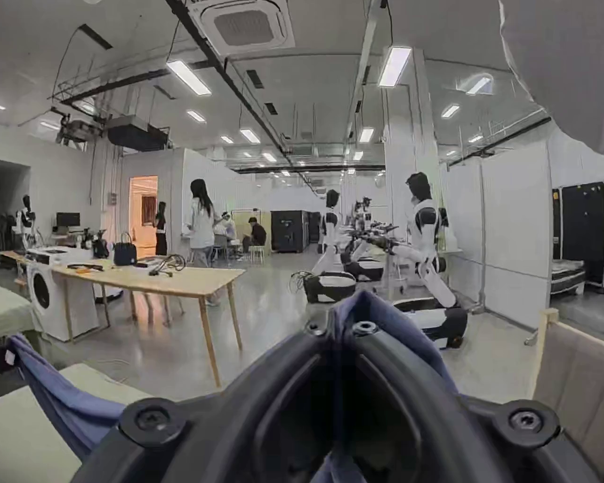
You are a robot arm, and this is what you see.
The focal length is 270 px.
- What depth does the camera see pixel 284,125 at? In meters, please. Just the number.
= 9.08
- distance camera pixel 166,327
In meters, please. Just the number.
= 2.74
- Of pixel 417,75 and pixel 543,173, which sits deeper in the scene?
= pixel 417,75
- Estimate the camera's range to pixel 181,205. In meters, please. Just the number.
= 6.55
